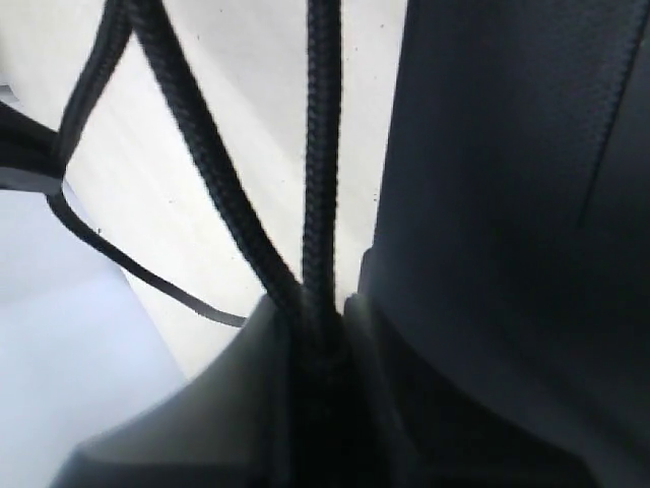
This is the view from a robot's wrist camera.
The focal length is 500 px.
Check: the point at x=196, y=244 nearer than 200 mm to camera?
nope

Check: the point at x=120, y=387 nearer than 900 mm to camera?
yep

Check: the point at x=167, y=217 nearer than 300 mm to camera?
nope

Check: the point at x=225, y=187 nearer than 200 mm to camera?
yep

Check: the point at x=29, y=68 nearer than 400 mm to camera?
nope

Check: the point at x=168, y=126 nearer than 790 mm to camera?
yep

